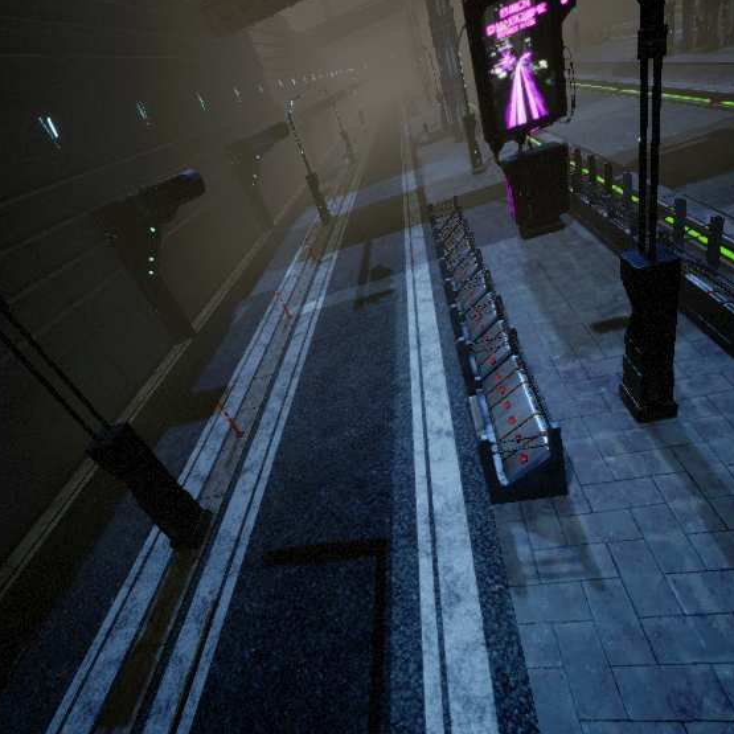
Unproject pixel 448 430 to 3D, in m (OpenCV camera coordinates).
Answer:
(1.41, 1.09, 7.48)

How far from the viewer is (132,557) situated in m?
7.44

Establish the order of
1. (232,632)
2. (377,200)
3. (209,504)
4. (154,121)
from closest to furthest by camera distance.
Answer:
(232,632) → (209,504) → (154,121) → (377,200)

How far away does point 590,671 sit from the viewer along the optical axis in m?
4.36

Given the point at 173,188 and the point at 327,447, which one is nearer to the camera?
the point at 327,447

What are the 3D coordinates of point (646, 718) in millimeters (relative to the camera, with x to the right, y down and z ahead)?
(2476, 3128, 3994)

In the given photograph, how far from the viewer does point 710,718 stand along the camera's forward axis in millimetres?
3882

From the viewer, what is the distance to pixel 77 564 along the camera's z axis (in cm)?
774

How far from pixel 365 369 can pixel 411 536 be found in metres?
4.42

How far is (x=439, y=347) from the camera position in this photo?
9.56 m

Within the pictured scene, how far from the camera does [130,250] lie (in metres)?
12.8

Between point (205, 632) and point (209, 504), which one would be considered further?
point (209, 504)

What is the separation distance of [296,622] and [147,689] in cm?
211

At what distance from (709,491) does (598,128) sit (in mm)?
23999

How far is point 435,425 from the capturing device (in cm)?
768

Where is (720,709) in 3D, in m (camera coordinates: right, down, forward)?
(3.05, 2.96, 3.91)

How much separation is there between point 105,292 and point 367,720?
40.9 feet

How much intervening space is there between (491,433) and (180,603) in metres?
5.44

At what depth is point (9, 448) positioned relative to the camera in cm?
906

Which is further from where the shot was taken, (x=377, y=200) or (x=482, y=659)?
(x=377, y=200)

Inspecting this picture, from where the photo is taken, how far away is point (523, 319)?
370 inches

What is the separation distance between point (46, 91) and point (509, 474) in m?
16.2

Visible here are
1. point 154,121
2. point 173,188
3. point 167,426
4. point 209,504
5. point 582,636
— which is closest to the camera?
point 582,636
